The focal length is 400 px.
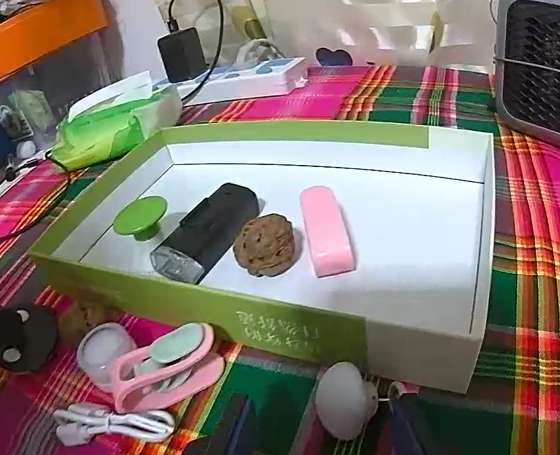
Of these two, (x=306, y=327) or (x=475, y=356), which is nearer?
(x=475, y=356)

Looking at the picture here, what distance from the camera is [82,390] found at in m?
0.165

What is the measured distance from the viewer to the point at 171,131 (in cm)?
30.5

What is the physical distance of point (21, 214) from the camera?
35.6cm

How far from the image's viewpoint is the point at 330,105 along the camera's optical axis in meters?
0.380

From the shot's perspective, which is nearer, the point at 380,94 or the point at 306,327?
the point at 306,327

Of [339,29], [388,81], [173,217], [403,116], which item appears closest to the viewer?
[173,217]

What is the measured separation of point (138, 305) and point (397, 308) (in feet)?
0.398

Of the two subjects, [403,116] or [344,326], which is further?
[403,116]

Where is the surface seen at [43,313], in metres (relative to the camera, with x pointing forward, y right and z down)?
(0.196, -0.135, 0.042)

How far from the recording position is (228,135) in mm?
288

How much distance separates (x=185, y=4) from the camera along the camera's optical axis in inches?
19.85

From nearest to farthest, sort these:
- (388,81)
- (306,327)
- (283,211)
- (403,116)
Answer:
(306,327)
(283,211)
(403,116)
(388,81)

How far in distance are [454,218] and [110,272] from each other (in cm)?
17.6

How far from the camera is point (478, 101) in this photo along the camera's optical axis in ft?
1.145

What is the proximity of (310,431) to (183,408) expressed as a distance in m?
0.054

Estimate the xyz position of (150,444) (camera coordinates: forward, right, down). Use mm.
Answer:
(136, -54, 83)

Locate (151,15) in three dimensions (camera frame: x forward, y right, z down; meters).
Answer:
(0.557, -0.207, -0.345)

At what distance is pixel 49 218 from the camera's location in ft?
1.061

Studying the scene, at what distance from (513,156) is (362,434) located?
0.755ft

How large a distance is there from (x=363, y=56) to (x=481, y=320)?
1.467ft

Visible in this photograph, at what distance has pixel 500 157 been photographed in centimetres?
25.6

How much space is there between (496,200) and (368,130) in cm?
8.8
